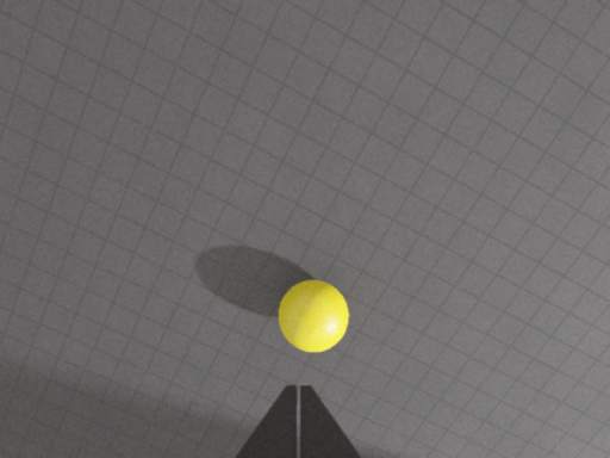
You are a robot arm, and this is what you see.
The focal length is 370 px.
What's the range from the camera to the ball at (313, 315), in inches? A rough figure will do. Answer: Maybe 8 in.
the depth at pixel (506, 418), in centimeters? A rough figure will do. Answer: Roughly 27 cm from the viewpoint.
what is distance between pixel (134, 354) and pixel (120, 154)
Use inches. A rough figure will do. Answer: That's roughly 6 in.
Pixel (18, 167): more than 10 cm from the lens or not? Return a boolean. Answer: true
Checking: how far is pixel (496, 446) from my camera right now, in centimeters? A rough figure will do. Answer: 28 cm or so.
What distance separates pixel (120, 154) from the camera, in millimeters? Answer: Pixel (120, 154) sits about 229 mm away.
